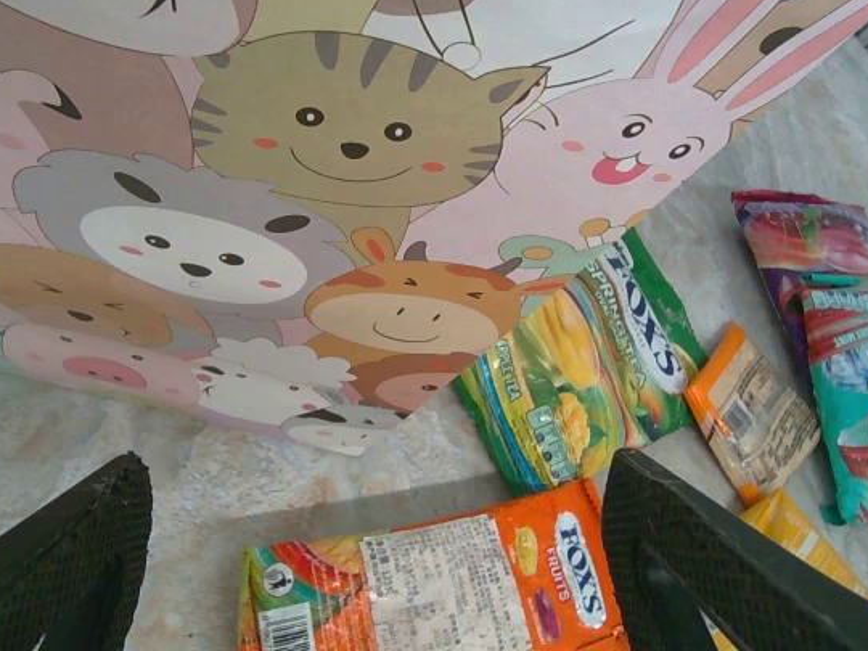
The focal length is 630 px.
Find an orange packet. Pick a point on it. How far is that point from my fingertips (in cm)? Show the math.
Where the fingertips would meet: pixel (378, 485), depth ≈ 9.6 cm
Orange packet: pixel (759, 426), depth ≈ 34.2 cm
Ahead = object depth - fingertip depth = 34.2 - 9.6 = 24.6 cm
Right of the fingertips ≈ 21.2 cm
Down from the fingertips ≈ 5.4 cm
Straight-line distance = √(ahead² + right² + down²) = √(24.6² + 21.2² + 5.4²) = 32.9 cm
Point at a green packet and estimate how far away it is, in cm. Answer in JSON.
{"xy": [587, 381], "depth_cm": 29.9}
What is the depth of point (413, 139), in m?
0.10
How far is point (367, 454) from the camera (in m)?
0.28
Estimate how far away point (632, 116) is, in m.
0.10
